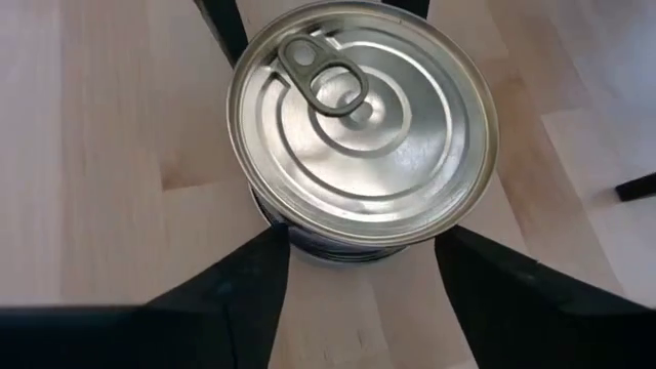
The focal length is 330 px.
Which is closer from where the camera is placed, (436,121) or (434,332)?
(436,121)

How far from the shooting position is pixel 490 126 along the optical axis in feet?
0.366

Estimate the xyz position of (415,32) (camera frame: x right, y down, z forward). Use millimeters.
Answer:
(31, -54, 119)

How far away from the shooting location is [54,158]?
17.7 cm

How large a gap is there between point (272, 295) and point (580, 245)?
0.210 meters

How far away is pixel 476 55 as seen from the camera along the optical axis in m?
0.248

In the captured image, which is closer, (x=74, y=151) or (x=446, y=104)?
(x=446, y=104)

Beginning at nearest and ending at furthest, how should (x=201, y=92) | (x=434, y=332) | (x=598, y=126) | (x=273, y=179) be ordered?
(x=273, y=179)
(x=434, y=332)
(x=201, y=92)
(x=598, y=126)

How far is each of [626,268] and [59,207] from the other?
0.327m

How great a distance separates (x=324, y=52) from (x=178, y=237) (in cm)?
12.1

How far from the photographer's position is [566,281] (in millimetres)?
66

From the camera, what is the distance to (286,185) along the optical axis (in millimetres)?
102

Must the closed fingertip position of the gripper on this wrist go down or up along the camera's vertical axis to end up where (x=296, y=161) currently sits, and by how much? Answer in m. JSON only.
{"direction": "up", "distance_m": 0.026}

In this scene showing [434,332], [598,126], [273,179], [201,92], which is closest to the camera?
[273,179]

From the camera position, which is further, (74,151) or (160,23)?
(160,23)

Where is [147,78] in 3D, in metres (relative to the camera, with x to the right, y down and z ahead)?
(-0.109, -0.064, 0.201)

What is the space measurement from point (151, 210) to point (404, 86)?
141mm

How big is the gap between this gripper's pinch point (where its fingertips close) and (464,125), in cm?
5.3

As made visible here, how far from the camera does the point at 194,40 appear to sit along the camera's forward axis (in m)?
0.215

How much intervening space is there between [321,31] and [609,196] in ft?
0.746

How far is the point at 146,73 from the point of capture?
0.202 m

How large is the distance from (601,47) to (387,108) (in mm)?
274

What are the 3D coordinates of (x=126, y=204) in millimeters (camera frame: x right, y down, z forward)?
(-105, 10, 175)

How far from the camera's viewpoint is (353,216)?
102mm

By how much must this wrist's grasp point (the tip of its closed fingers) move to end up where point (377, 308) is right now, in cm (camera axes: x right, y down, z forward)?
(1.5, 4.6, 6.7)

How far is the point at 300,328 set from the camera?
167mm

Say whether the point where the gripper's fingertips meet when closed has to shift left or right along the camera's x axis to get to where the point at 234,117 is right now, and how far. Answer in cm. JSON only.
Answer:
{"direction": "left", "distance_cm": 4.0}
